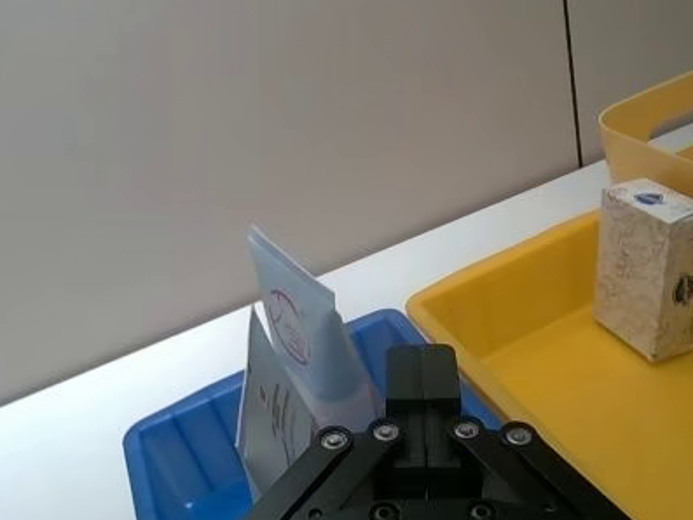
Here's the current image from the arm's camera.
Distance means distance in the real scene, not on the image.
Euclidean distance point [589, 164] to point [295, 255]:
32.4 cm
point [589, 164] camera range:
70.1 cm
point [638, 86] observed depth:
68.2 cm
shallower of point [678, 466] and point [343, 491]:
Point [343, 491]
